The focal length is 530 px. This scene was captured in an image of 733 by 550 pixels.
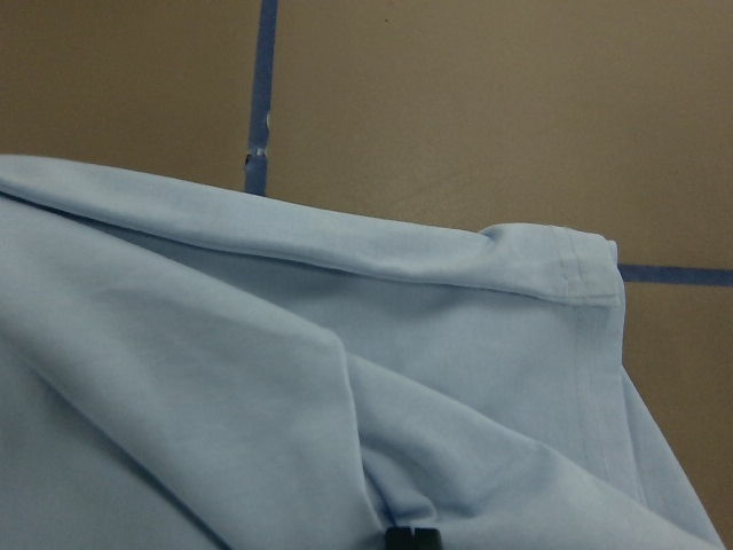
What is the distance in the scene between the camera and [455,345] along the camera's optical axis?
212mm

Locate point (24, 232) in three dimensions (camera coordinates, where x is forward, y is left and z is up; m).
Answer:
(0.201, 0.131, 0.016)

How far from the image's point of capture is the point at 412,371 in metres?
0.207

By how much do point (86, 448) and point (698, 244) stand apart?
0.291 metres

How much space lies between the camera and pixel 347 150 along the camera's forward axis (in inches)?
10.75

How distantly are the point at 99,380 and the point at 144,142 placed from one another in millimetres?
129

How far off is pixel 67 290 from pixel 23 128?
0.110 meters

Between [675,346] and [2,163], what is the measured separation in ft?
0.995

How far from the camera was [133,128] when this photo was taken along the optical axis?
0.259 m

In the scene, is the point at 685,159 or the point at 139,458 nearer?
the point at 139,458

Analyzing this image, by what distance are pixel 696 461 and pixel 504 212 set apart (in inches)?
5.29

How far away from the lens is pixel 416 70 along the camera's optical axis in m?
0.319

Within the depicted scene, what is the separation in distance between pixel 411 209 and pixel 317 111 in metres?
0.079

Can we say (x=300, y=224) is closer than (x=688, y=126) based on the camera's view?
Yes

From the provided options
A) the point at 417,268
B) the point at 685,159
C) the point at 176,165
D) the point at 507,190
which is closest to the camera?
the point at 417,268

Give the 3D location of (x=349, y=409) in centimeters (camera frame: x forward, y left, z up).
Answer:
(17.9, 0.6, -4.6)

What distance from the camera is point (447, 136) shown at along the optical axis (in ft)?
0.952

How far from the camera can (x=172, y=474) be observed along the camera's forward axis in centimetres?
16.6

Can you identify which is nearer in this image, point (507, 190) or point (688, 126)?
point (507, 190)

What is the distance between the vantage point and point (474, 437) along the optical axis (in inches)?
7.14

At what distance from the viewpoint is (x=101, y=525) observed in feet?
0.537

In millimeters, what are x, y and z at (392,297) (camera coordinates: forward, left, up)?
(221, -10, -10)

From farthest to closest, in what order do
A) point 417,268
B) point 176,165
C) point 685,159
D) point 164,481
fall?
point 685,159 > point 176,165 > point 417,268 > point 164,481
